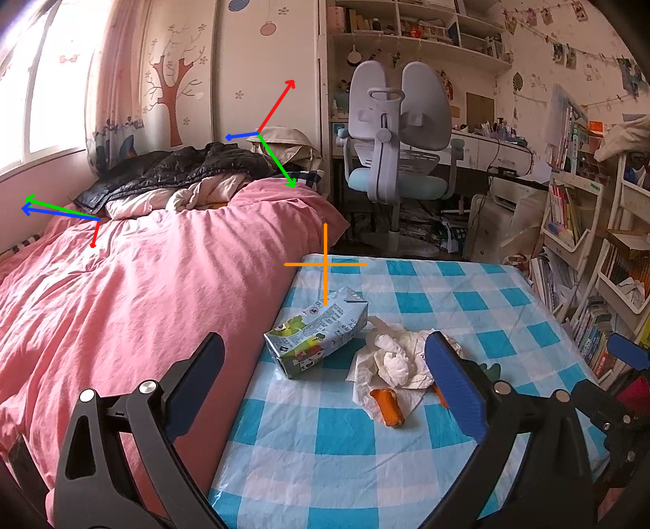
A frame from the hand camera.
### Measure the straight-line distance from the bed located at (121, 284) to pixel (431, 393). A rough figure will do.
roughly 522 mm

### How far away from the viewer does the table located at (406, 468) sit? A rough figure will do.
roughly 162 mm

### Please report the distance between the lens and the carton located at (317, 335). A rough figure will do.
roughly 272 mm

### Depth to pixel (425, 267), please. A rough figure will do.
roughly 492 mm

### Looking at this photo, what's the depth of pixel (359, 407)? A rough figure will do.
roughly 229 mm

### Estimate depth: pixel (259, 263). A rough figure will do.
roughly 421 mm

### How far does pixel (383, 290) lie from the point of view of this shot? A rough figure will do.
roughly 425 mm

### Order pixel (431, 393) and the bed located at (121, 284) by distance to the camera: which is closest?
pixel (431, 393)

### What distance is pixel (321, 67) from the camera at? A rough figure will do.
roughly 954 mm

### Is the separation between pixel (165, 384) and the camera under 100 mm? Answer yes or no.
yes

